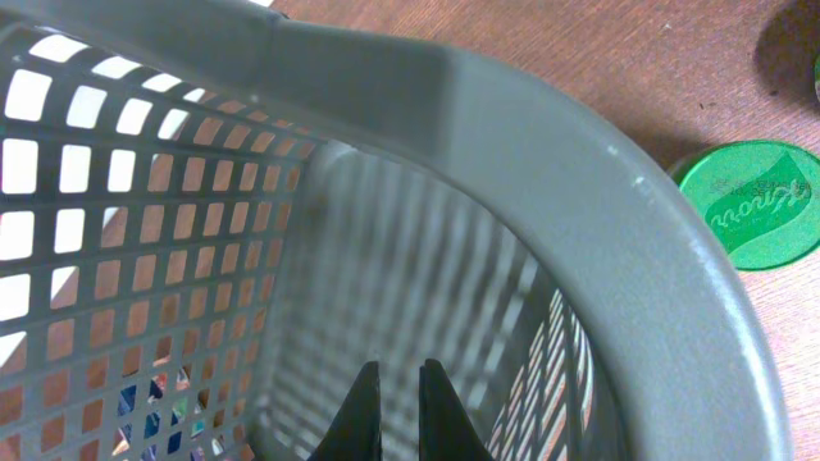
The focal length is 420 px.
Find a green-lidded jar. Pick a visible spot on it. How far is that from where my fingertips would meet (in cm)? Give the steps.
Where the fingertips would meet: pixel (405, 381), depth ~ 9.5 cm
Green-lidded jar: pixel (750, 183), depth ~ 20.3 cm
Forward = object depth - fingertip depth = 20.3 - 9.5 = 10.8 cm
Right of the fingertips ~ 17.0 cm
Down from the fingertips ~ -5.7 cm
Total distance = sqrt(forward**2 + right**2 + down**2) = sqrt(10.8**2 + 17.0**2 + (-5.7)**2) = 20.9 cm
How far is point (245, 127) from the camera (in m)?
0.30
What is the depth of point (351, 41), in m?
0.07
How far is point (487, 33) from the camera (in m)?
0.33
